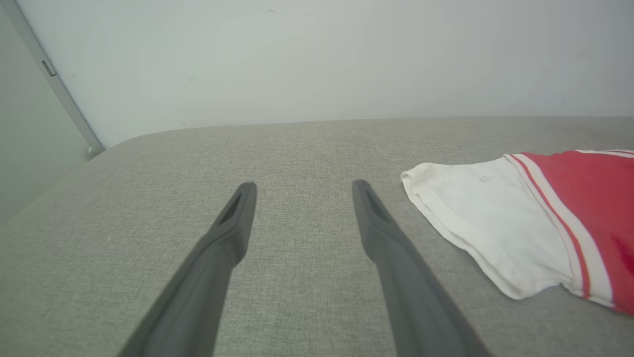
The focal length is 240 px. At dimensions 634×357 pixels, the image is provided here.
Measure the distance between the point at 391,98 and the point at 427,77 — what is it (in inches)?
3.36

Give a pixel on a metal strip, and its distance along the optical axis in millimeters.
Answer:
(55, 84), 557 millimeters

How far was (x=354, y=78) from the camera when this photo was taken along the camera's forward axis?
0.530 meters

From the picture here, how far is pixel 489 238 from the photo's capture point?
0.175 meters

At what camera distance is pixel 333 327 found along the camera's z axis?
143mm

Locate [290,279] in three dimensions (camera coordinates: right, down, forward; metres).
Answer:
(-0.016, 0.075, 0.168)

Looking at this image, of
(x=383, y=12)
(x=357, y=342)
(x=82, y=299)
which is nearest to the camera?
(x=357, y=342)

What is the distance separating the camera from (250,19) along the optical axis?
0.478 m

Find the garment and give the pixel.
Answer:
(499, 213)

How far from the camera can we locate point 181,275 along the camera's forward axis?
6.2 cm

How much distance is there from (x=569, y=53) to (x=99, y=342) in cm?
82.7

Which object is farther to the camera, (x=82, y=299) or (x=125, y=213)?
(x=125, y=213)

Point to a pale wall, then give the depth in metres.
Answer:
[317,60], 0.514 metres

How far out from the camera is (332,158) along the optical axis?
0.945 feet

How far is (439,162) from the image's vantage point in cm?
26.5

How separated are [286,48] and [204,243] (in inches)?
20.37

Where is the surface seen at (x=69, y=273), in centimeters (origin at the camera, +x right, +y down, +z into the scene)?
(-19.9, 8.3, 18.7)

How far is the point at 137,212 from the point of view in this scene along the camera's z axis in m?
0.238

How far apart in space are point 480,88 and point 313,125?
0.403 meters

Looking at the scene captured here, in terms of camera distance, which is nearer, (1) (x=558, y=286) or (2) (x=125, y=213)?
(1) (x=558, y=286)
